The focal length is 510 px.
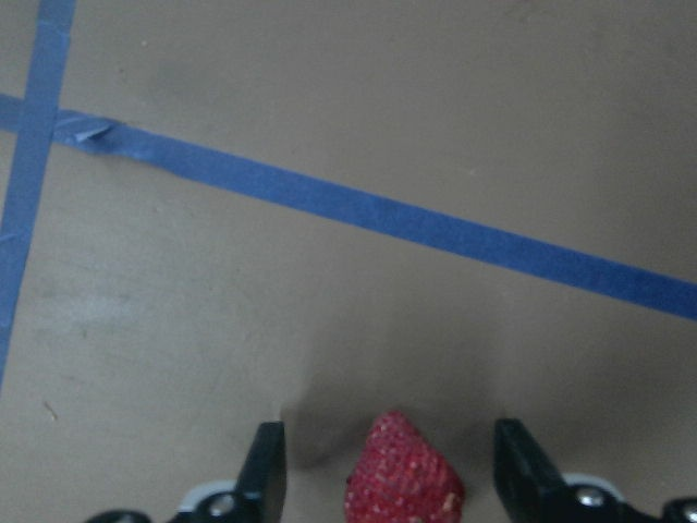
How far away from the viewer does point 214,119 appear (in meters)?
0.142

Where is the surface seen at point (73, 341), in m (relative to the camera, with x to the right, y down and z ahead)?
(-0.083, 0.024, 0.151)

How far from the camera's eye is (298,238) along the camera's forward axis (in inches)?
5.72

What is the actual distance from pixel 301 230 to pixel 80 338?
74 millimetres

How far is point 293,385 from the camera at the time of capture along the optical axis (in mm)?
151

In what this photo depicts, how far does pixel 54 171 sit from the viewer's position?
145mm

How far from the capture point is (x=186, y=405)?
0.501 feet

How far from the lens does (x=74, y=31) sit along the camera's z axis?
140mm

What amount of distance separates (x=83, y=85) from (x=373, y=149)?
3.29 inches

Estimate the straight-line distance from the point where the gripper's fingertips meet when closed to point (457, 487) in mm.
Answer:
32

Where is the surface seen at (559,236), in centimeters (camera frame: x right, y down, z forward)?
(5.9, -0.7, 14.3)

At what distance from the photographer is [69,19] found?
140 mm

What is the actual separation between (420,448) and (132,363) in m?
0.088

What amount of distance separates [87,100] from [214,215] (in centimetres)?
4.8

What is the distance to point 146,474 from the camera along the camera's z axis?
156 mm

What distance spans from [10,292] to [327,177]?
10.1 cm

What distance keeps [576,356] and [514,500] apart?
44 mm

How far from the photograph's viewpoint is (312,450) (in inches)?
6.03

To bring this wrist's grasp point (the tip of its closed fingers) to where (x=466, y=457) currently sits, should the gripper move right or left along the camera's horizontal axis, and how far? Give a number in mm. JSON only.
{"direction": "right", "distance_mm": 23}

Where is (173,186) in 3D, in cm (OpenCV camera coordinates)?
(-5.0, -2.2, 14.5)

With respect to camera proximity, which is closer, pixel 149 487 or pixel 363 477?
pixel 363 477

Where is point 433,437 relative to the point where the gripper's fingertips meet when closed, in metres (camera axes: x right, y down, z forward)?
(0.013, -0.006, -0.009)
